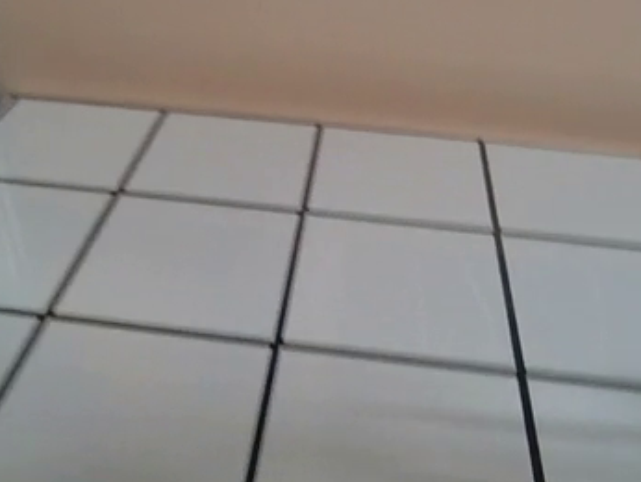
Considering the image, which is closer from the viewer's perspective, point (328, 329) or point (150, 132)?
point (328, 329)

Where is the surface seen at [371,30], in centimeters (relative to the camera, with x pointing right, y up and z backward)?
(3.1, 12.9, -45.6)

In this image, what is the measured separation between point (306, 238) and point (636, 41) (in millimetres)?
240

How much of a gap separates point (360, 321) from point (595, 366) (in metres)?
0.098

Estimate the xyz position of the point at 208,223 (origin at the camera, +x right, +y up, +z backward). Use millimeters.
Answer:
(-57, 9, -370)

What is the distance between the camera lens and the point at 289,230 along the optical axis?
1.207 ft

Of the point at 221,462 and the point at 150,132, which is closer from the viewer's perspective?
the point at 221,462

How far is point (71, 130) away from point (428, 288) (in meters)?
0.242

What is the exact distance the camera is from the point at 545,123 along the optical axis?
47.3 cm

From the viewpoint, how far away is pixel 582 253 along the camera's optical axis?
370 mm

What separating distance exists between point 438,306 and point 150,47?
0.877 ft

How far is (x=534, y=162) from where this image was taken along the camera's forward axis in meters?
0.441

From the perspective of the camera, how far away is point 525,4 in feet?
1.443

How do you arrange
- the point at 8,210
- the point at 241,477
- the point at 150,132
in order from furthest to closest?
the point at 150,132 → the point at 8,210 → the point at 241,477

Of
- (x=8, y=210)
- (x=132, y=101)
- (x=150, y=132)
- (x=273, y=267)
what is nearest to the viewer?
(x=273, y=267)

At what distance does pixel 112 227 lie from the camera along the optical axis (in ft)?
1.185

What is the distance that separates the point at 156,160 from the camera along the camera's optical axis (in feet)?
1.367

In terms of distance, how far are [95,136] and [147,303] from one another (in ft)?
0.524

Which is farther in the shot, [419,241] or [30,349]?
[419,241]

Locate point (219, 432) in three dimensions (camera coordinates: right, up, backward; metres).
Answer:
(-0.037, -0.069, -0.262)

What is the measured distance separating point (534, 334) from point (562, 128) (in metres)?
0.200

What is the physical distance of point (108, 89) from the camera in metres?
0.492

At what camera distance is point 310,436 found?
0.264 metres
